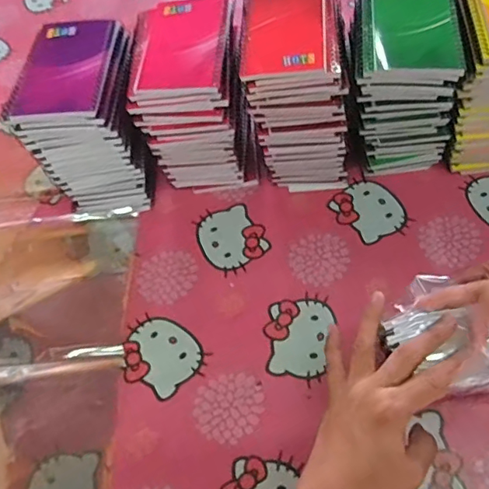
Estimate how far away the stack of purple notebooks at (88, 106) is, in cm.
56.6
